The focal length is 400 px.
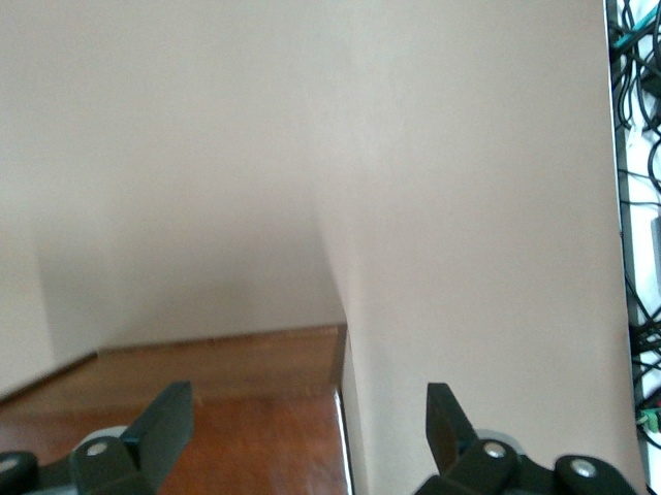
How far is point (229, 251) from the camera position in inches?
20.60

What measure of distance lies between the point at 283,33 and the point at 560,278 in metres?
0.47

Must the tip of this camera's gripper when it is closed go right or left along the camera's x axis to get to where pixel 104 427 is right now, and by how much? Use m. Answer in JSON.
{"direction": "left", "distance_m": 0.175}

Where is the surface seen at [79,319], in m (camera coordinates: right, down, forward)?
(-0.347, 0.092, 0.540)

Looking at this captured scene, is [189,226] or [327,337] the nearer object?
[327,337]

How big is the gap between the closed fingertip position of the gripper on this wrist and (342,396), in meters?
0.17

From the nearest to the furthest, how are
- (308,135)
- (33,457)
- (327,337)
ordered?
(33,457) < (327,337) < (308,135)

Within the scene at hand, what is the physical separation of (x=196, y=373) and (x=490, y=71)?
19.10 inches

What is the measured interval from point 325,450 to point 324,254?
0.838 feet

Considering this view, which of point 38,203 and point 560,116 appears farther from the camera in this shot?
point 38,203

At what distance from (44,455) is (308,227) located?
1.124 ft

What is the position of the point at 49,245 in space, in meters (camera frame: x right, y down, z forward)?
(-0.385, -0.008, 0.536)

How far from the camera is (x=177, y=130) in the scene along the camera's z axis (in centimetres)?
51.7

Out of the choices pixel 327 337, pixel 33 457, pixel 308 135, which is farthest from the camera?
pixel 308 135

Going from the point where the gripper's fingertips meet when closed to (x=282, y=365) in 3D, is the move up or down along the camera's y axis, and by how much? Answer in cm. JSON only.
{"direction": "down", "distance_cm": 4.7}

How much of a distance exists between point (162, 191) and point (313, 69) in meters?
0.25

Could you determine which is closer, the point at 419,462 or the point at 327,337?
the point at 327,337

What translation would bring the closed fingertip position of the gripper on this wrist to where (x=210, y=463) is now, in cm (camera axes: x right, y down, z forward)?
(-8.8, 10.7, 15.3)

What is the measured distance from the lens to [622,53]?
0.49 m

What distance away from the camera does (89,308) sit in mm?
538

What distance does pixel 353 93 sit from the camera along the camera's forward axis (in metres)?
0.50

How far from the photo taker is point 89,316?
539 millimetres

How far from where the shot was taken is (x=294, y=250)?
51.9 cm

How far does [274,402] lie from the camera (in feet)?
1.03

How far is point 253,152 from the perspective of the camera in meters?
0.51

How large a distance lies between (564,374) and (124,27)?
723 millimetres

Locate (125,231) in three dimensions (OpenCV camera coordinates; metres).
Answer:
(-0.277, -0.027, 0.529)
